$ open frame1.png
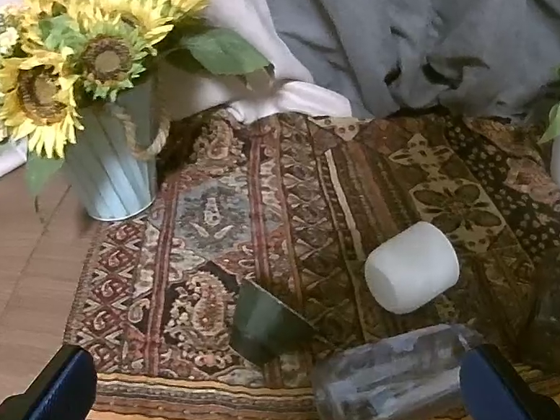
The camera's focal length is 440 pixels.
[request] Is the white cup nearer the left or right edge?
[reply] Right.
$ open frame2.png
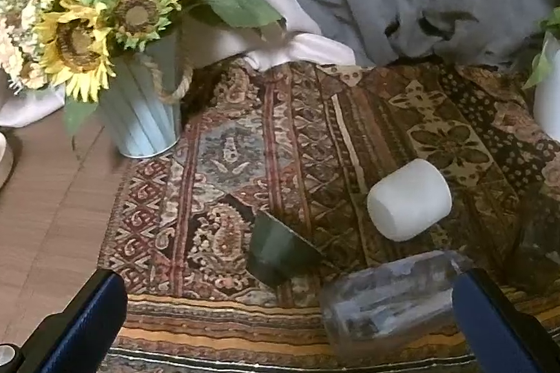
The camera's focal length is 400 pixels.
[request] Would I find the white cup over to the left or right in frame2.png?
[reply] Right.
